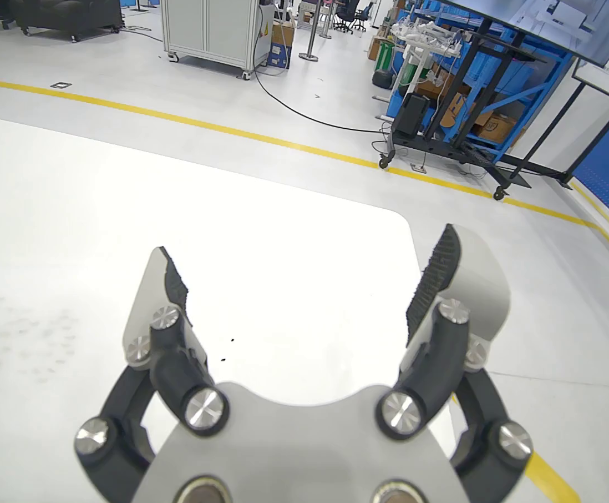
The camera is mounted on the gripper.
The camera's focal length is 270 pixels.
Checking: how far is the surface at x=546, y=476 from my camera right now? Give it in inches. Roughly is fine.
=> The surface at x=546, y=476 sits about 34 inches away.
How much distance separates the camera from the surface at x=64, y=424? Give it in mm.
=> It's 185 millimetres away.
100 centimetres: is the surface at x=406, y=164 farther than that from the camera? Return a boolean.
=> true
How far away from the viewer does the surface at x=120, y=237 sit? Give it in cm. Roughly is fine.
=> Maybe 30 centimetres.
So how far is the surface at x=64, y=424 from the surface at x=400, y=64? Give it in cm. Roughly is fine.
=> That's roughly 461 centimetres.
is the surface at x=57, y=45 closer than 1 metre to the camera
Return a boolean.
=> false
